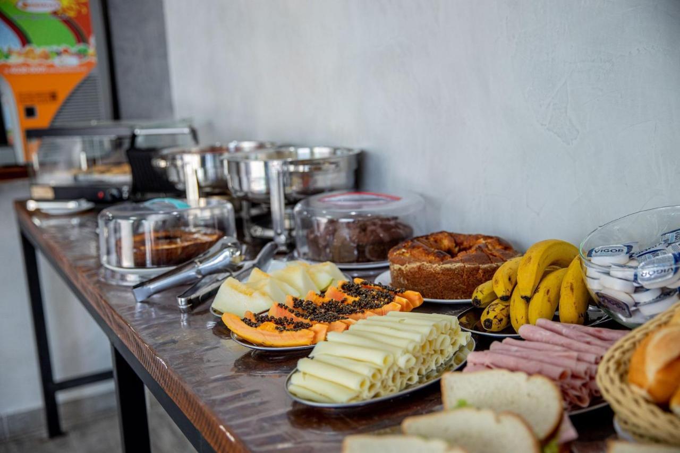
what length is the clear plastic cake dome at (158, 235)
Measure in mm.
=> Around 290 millimetres, longest side.
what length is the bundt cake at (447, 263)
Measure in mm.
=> Around 222 millimetres, longest side.
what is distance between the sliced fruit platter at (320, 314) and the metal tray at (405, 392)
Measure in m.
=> The distance is about 0.282 metres.
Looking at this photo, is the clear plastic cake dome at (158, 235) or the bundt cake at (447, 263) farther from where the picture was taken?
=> The clear plastic cake dome, it's more distant.
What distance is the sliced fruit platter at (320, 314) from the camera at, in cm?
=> Around 158.9 centimetres.
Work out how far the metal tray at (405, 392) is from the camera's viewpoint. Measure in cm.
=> The camera is 134.6 centimetres from the metal tray at (405, 392).
